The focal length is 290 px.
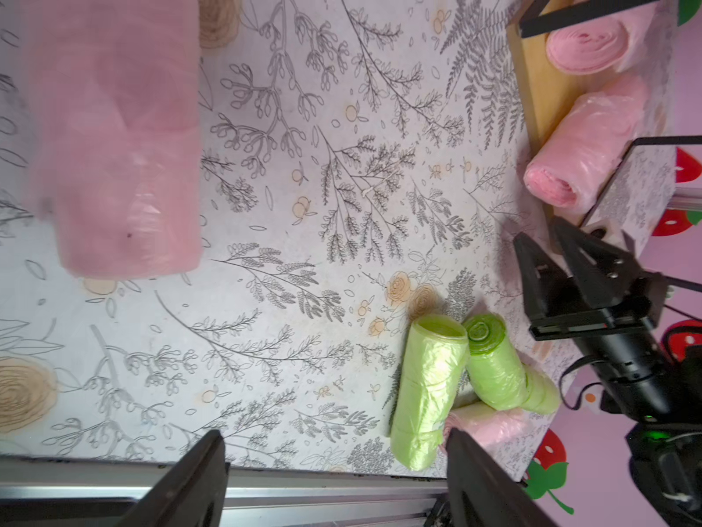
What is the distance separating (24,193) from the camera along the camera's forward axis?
0.393 feet

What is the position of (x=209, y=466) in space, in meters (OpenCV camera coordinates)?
(-0.034, 0.046, 0.069)

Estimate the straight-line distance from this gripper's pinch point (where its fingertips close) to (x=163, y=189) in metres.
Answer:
0.110

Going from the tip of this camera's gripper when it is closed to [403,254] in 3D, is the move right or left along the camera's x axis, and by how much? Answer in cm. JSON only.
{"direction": "right", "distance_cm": 4.8}

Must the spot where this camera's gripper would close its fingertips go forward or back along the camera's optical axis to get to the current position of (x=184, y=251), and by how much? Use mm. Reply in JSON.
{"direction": "forward", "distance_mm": 35}

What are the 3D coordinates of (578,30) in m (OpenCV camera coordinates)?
(0.190, -0.182, 0.260)

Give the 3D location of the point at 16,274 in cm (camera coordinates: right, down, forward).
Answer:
(-14.8, 0.4, 12.4)

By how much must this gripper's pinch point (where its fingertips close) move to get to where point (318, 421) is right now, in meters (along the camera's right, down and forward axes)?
(-0.026, 0.075, 0.158)

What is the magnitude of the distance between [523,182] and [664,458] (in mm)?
250

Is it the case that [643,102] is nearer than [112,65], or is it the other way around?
[112,65]

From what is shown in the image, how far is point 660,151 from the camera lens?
54.3 cm

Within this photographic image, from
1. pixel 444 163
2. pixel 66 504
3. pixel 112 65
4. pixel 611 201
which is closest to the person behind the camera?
pixel 112 65

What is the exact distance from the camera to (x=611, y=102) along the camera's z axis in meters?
0.285

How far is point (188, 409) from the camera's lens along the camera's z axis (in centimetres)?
18.3

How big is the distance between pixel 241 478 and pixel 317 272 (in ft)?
0.532

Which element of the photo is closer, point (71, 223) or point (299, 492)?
point (71, 223)

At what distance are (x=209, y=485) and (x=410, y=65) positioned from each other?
0.240m

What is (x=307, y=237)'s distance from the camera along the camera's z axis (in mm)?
200

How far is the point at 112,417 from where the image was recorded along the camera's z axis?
0.160 meters

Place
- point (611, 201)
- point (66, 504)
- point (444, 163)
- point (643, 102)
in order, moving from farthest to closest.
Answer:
point (611, 201) > point (643, 102) > point (444, 163) > point (66, 504)

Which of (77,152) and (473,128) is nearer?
(77,152)

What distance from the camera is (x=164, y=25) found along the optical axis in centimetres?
10.5

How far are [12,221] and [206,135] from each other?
8.8 centimetres

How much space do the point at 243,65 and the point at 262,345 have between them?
0.516 ft

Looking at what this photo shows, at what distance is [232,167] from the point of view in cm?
16.3

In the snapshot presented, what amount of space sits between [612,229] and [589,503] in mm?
577

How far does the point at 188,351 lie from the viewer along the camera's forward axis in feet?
0.573
